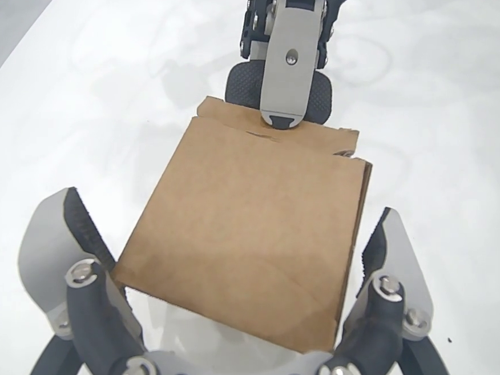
[request] How wide does the hand have to open to take the carton? Measure in millimeters. Reply in plain English.
[reply] Close to 86 millimetres.
[request] What distance separates the carton from the camera? Measure in millimeters. Reply in plain English.
[reply] About 105 millimetres.
